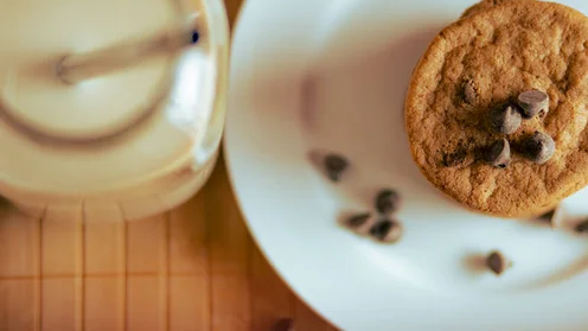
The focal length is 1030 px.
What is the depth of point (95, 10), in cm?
29.8
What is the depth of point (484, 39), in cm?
33.7
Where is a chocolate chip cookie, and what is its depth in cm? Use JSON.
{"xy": [513, 88], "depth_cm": 33.1}
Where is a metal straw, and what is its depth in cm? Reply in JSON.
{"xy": [123, 55], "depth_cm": 28.8}
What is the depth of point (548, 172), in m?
0.33
